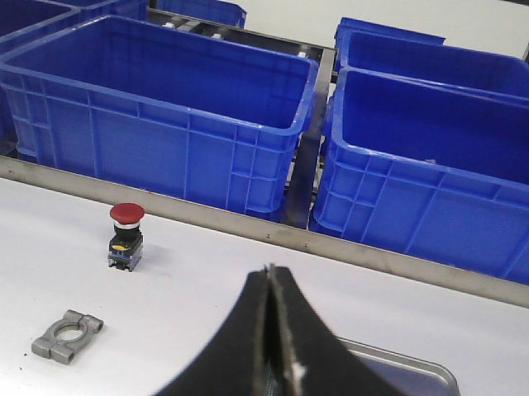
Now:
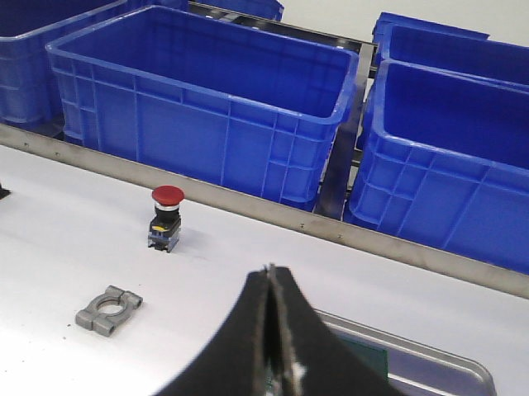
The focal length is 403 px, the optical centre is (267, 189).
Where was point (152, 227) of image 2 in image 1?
[112, 246]
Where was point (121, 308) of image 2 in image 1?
[80, 333]
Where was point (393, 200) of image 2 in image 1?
[356, 207]
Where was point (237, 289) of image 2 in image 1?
[203, 306]
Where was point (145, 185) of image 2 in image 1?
[106, 201]
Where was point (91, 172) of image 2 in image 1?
[47, 189]
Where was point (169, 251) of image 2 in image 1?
[131, 269]
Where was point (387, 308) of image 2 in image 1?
[353, 316]
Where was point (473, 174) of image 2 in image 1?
[430, 180]
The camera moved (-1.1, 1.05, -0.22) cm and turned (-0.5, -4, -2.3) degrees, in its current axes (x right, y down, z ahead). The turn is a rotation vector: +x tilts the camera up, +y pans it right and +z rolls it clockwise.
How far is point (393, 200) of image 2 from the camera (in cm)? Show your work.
Match in image 1: (356, 207)
Lens distortion: small
With the camera's turn undone = (356, 207) rotated by (0.5, 4, 2.3) degrees = (385, 208)
Parallax in x = 385 − 393 = -8 px, too small to triangulate
Depth ≈ 52.9 cm
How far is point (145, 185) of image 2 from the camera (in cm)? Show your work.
Match in image 1: (106, 201)
Lens distortion: small
With the camera's turn undone = (106, 201) rotated by (0.5, 4, 2.3) degrees = (138, 191)
Parallax in x = 138 − 145 = -7 px, too small to triangulate
Depth ≈ 62.1 cm
